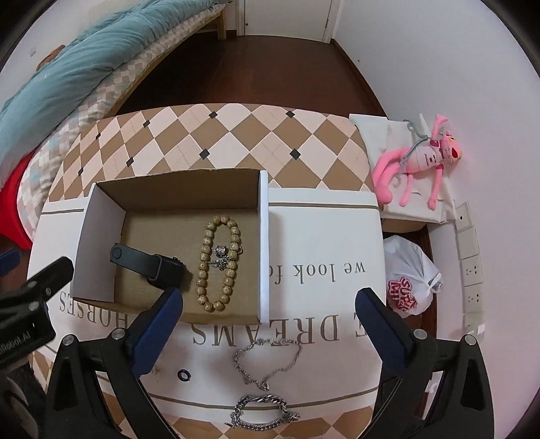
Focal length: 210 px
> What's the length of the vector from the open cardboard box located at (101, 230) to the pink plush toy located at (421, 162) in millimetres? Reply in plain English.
The straight-line distance between the open cardboard box located at (101, 230) and the pink plush toy located at (421, 162) is 814 mm.
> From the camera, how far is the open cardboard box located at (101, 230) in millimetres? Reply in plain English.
From the viewpoint of this photo, the open cardboard box located at (101, 230) is 170 mm away.
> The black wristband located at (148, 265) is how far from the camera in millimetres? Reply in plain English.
The black wristband located at (148, 265) lies at roughly 157 mm from the camera.
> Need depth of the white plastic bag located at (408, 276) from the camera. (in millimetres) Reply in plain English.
Seen from the camera, the white plastic bag located at (408, 276) lies at a depth of 508 mm.
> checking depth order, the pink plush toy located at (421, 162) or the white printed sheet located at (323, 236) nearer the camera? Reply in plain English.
Between the white printed sheet located at (323, 236) and the pink plush toy located at (421, 162), the nearer to the camera turns out to be the white printed sheet.
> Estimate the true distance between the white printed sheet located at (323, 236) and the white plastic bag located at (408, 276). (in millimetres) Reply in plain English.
In the real scene, the white printed sheet located at (323, 236) and the white plastic bag located at (408, 276) are separated by 473 mm, point to point.
